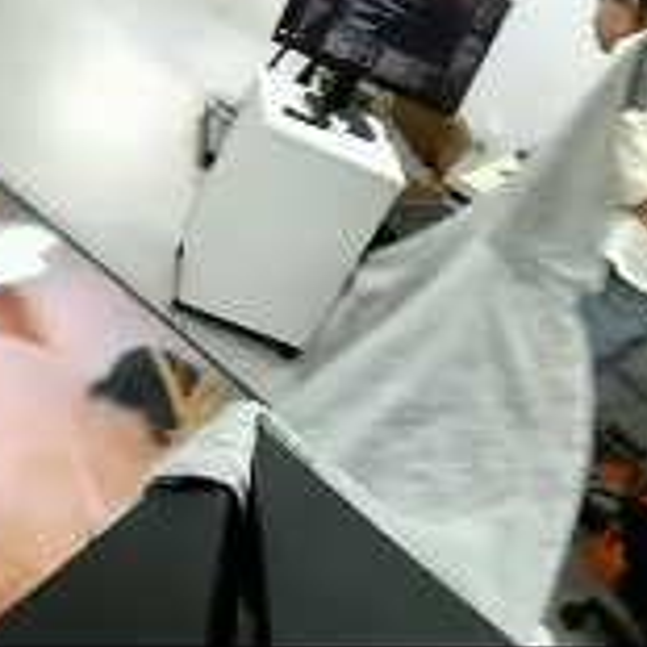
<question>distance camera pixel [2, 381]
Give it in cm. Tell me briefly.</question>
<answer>Pixel [2, 381] sits 109.9 cm from the camera.</answer>
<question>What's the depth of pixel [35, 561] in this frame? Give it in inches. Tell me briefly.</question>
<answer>The camera sees pixel [35, 561] at a depth of 36.4 in.</answer>
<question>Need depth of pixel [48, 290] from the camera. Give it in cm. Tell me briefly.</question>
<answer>Pixel [48, 290] has a depth from the camera of 128.5 cm.</answer>
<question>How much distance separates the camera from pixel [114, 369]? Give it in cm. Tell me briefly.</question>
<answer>The z-distance from the camera to pixel [114, 369] is 121.8 cm.</answer>
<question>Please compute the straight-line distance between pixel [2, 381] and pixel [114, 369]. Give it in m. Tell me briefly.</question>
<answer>The real-world distance between pixel [2, 381] and pixel [114, 369] is approximately 0.158 m.</answer>
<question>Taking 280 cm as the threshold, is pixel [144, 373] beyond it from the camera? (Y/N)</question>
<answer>N.</answer>
